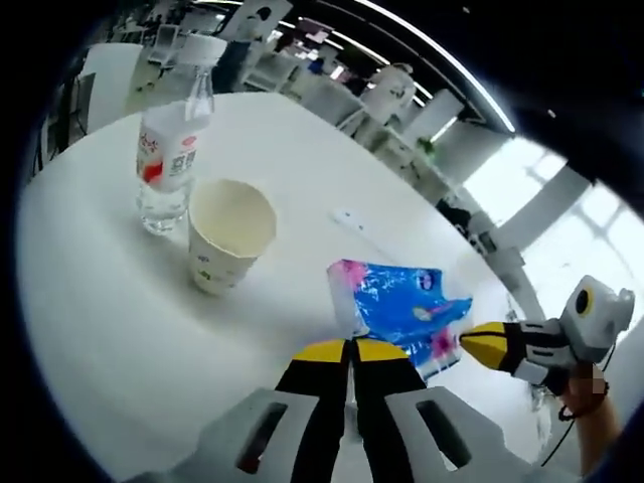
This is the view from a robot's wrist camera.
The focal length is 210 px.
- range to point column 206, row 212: 14cm
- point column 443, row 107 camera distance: 418cm
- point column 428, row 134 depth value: 472cm
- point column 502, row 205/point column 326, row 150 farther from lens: Point column 502, row 205
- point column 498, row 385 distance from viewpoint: 36cm
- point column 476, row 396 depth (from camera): 28cm
